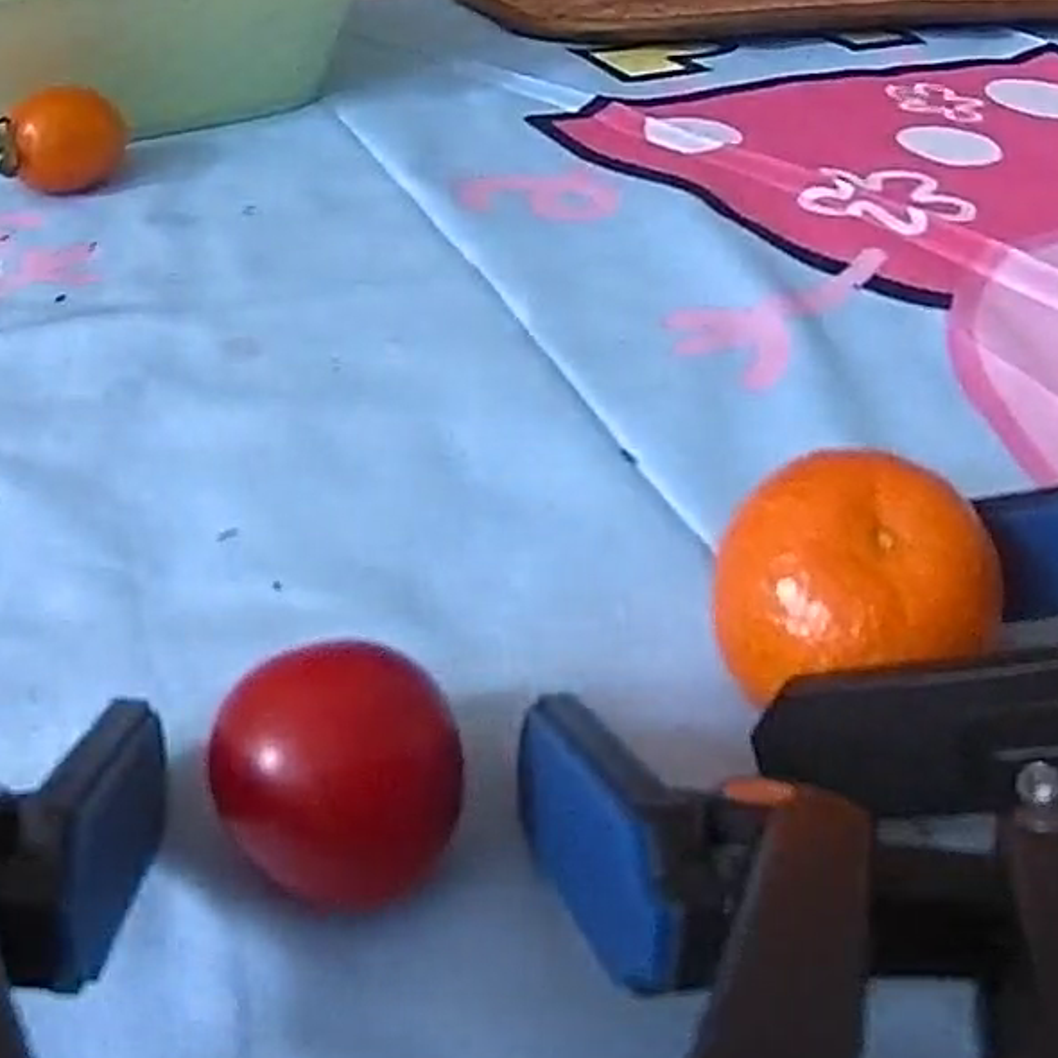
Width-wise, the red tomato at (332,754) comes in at 3 centimetres.
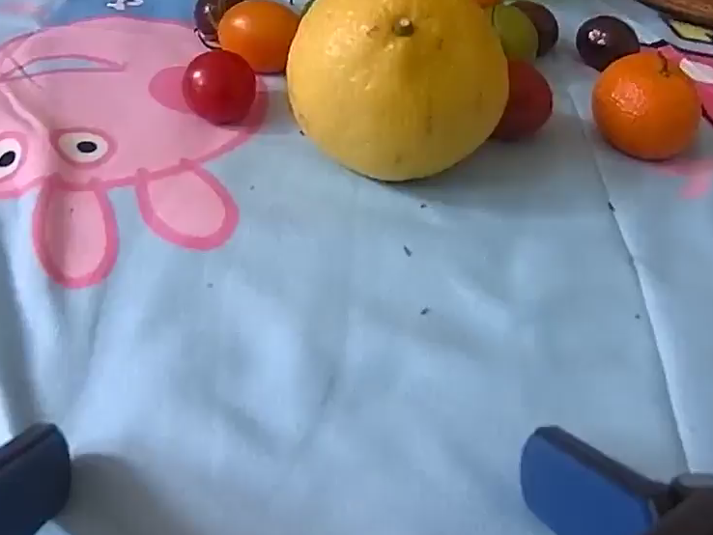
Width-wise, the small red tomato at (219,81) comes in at 3 centimetres.
